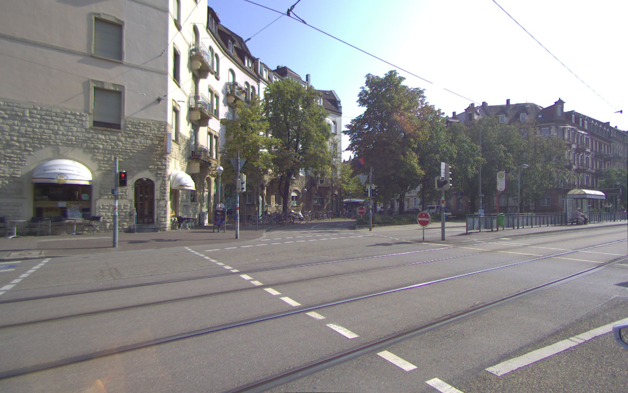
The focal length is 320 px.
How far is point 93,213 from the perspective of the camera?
16.0m

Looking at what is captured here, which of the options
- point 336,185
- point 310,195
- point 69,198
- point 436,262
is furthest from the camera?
point 336,185

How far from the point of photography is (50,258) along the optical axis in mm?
9655

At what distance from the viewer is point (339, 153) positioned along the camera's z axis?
50914mm

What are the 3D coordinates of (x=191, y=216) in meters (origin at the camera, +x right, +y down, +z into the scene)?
(-9.01, 1.26, 23.17)

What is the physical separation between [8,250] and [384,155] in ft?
79.5

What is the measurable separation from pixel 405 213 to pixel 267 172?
682 inches

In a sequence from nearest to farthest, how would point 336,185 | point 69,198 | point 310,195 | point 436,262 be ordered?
point 436,262, point 69,198, point 310,195, point 336,185

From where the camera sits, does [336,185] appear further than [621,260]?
Yes

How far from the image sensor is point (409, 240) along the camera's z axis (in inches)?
556

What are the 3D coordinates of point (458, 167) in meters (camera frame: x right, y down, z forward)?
(15.14, -3.25, 34.39)

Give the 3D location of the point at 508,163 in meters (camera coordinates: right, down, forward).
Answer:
(24.21, -4.29, 40.67)

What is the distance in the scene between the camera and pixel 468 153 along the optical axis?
106 ft

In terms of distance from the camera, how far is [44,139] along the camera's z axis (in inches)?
590

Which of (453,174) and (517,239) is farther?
(453,174)

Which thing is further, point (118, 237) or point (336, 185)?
point (336, 185)

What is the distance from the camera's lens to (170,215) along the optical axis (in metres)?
18.7

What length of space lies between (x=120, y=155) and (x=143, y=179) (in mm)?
1613

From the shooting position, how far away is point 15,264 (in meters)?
8.70

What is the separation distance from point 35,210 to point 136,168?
637 cm

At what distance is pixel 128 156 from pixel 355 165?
19.3m

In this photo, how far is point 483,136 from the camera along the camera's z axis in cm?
3977

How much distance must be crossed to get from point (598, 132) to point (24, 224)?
308ft
